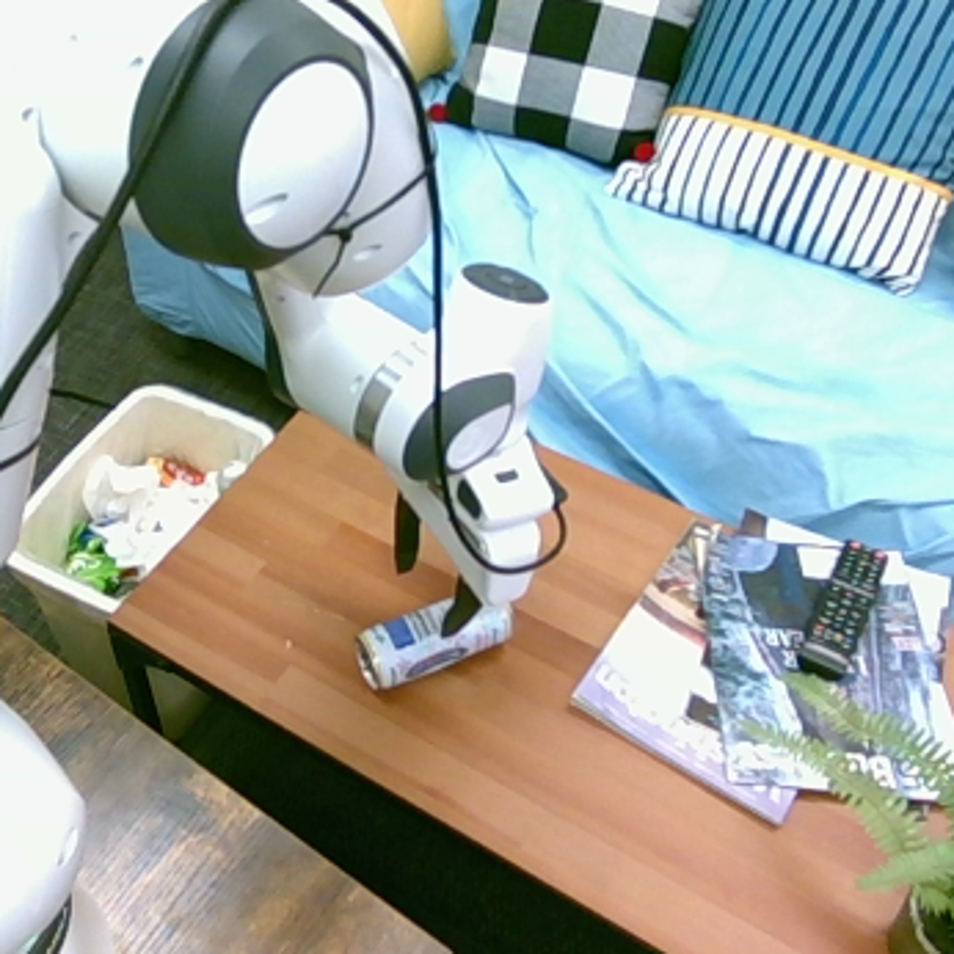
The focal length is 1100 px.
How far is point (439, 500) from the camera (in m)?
0.94
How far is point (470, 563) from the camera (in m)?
0.91
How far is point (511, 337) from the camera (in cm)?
79.4
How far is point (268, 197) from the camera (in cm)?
40.1
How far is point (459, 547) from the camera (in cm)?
92.1
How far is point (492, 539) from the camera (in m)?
0.86
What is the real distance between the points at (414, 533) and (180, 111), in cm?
68.0
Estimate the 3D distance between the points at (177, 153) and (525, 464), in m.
0.55
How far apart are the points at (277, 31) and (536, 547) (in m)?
0.57
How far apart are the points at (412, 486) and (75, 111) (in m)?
0.61
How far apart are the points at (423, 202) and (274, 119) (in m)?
0.20
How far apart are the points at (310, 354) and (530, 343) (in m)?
0.16
